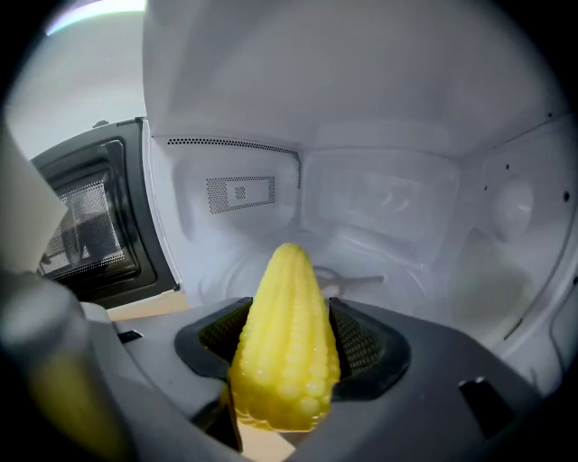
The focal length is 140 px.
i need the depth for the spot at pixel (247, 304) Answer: I'd say 8.4cm.
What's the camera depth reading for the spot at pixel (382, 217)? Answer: About 20.9cm.
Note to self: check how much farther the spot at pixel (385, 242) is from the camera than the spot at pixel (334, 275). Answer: Close to 4.4cm.
